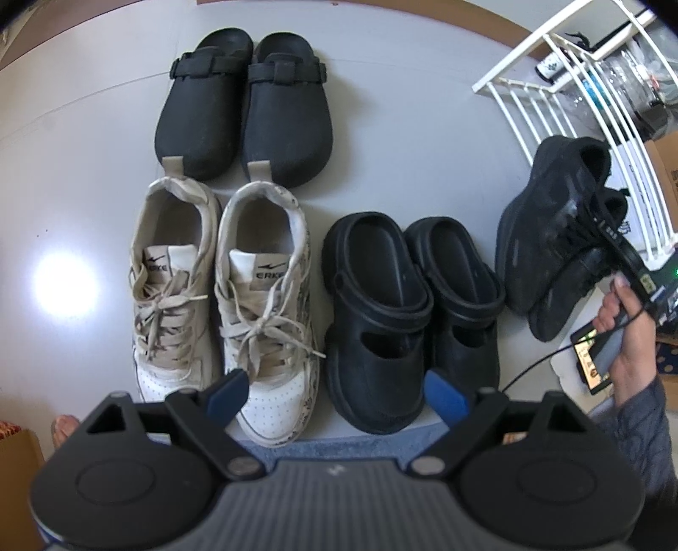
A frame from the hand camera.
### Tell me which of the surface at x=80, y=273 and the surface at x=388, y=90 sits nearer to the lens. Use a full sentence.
The surface at x=80, y=273 and the surface at x=388, y=90 differ in depth, and the closer of them is the surface at x=80, y=273.

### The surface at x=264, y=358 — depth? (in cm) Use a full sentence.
From where the picture was taken, the surface at x=264, y=358 is about 29.4 centimeters away.

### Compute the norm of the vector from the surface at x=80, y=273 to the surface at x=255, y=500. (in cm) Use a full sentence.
Taking depth into account, the surface at x=80, y=273 and the surface at x=255, y=500 are 43.6 centimeters apart.

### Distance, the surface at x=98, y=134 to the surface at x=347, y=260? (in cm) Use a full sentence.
From the surface at x=98, y=134 to the surface at x=347, y=260 it is 43.8 centimeters.

